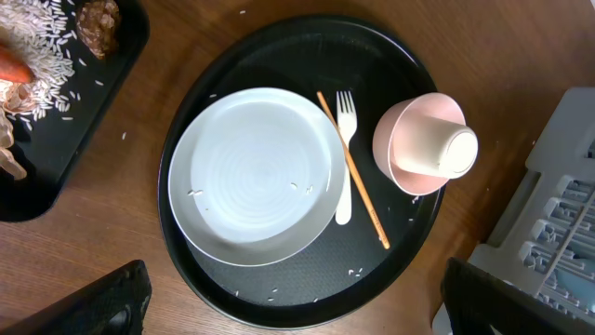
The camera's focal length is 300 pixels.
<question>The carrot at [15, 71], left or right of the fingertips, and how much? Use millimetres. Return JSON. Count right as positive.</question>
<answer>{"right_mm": -207}</answer>
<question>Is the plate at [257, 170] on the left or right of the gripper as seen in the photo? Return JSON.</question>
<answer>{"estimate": "left"}</answer>
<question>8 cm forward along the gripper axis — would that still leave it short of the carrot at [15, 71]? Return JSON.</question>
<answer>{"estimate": true}</answer>
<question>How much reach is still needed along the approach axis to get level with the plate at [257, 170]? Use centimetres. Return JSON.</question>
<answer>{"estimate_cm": 21.7}</answer>
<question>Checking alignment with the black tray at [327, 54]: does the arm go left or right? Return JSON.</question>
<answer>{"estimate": "right"}</answer>
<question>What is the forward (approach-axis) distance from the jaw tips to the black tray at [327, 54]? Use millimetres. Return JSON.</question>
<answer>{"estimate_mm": 275}</answer>
